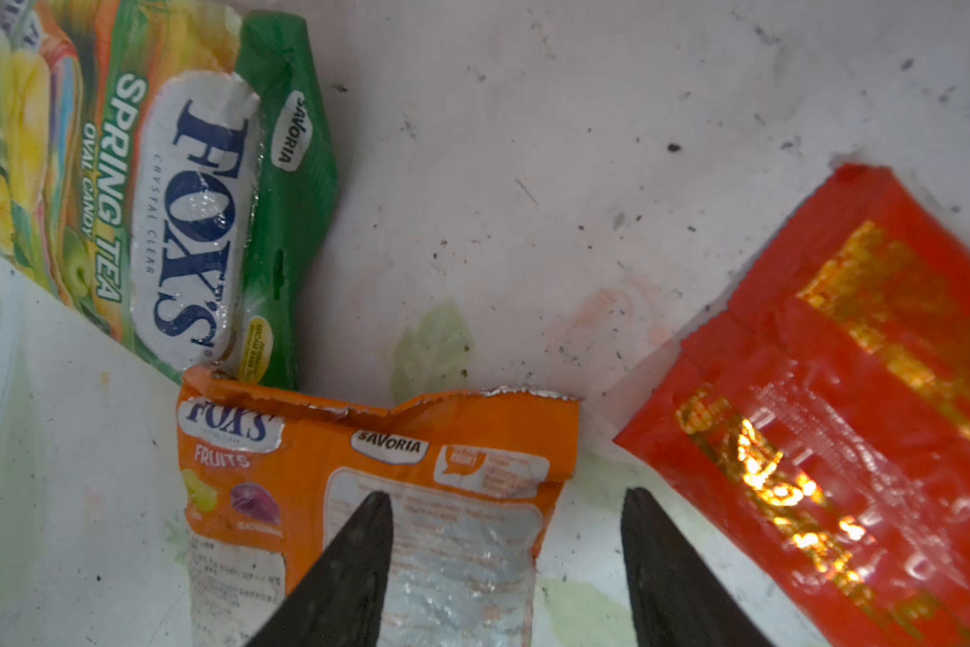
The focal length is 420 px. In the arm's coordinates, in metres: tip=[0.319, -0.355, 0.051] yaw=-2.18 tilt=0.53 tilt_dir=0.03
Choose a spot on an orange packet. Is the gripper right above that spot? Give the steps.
Orange packet: pixel (469, 458)
Going straight down, the gripper lands at: (525, 487)
Error right in the image ~ -0.015 m
Error up in the image ~ 0.007 m
Image right, in the arm's axes = (cos(yaw), sin(yaw)) = (cos(-2.18), sin(-2.18)) = (-0.572, -0.820)
Image up, in the arm's axes = (-sin(yaw), cos(yaw)) = (0.820, -0.572)
Move = error right * image right + error up * image up = -0.015 * (-0.572, -0.820) + 0.007 * (0.820, -0.572) = (0.014, 0.008) m
Target = tip + move = (0.319, -0.355) + (0.014, 0.008) = (0.333, -0.347) m
Distance to move = sqrt(0.014**2 + 0.008**2) = 0.016 m
Lined up (within 0.02 m)? 0.016 < 0.02, so yes
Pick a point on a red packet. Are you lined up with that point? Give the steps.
Red packet: pixel (887, 426)
Going straight down, the gripper lands at: (525, 487)
Error right in the image ~ 0.077 m
Error up in the image ~ 0.022 m
Image right, in the arm's axes = (cos(yaw), sin(yaw)) = (cos(-2.18), sin(-2.18)) = (-0.572, -0.820)
Image up, in the arm's axes = (-sin(yaw), cos(yaw)) = (0.820, -0.572)
Move = error right * image right + error up * image up = 0.077 * (-0.572, -0.820) + 0.022 * (0.820, -0.572) = (-0.026, -0.076) m
Target = tip + move = (0.319, -0.355) + (-0.026, -0.076) = (0.293, -0.431) m
Distance to move = sqrt((-0.026)**2 + (-0.076)**2) = 0.080 m
Lined up (within 0.02 m)? 0.080 >= 0.02, so no
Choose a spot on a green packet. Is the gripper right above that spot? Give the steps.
Green packet: pixel (160, 176)
Going straight down, the gripper lands at: (525, 487)
Error right in the image ~ -0.112 m
Error up in the image ~ 0.078 m
Image right, in the arm's axes = (cos(yaw), sin(yaw)) = (cos(-2.18), sin(-2.18)) = (-0.572, -0.820)
Image up, in the arm's axes = (-sin(yaw), cos(yaw)) = (0.820, -0.572)
Move = error right * image right + error up * image up = -0.112 * (-0.572, -0.820) + 0.078 * (0.820, -0.572) = (0.128, 0.047) m
Target = tip + move = (0.319, -0.355) + (0.128, 0.047) = (0.447, -0.308) m
Distance to move = sqrt(0.128**2 + 0.047**2) = 0.136 m
Lined up (within 0.02 m)? 0.136 >= 0.02, so no
